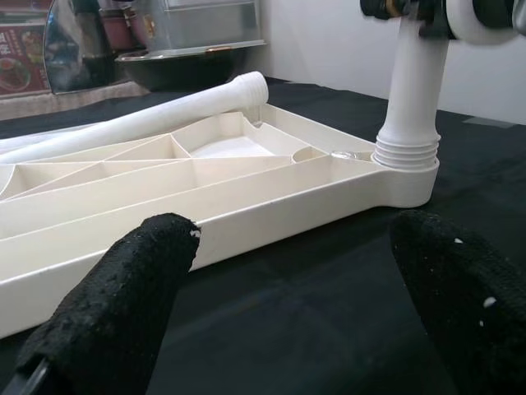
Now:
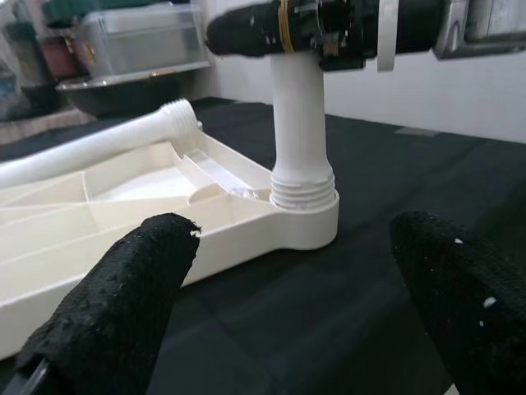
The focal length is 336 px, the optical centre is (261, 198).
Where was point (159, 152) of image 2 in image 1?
[230, 121]
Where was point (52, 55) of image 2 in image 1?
[111, 28]
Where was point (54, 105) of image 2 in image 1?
[110, 77]
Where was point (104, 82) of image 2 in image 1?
[162, 56]
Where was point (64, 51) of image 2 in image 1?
[122, 24]
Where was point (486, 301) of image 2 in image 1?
on the gripper
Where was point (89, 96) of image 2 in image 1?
[145, 69]
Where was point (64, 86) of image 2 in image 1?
[123, 58]
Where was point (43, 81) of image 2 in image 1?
[102, 52]
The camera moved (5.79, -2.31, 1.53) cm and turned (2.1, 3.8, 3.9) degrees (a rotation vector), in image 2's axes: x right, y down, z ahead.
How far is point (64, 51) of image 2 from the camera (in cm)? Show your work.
Same point in image 1: (122, 24)
Lens distortion: small
Corrected for the turn = (122, 24) rotated by (-2.1, -3.8, -3.9) degrees = (86, 45)
Parallax in x = 86 - 64 = 22 px
Pixels from centre = 86 - 261 = -175 px
Depth = (focal length * move right - pixels from centre * move ahead) / parallax = (336 * 5.79 - (-175) * 1.53) / 22 = (1945.44 - (-267.75)) / 22 = 2213.19 / 22 = 100.6 cm
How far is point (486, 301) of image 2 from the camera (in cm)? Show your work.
Same point in image 1: it moves with the camera, so can't triangulate
Estimated depth ≈ 6.3 cm
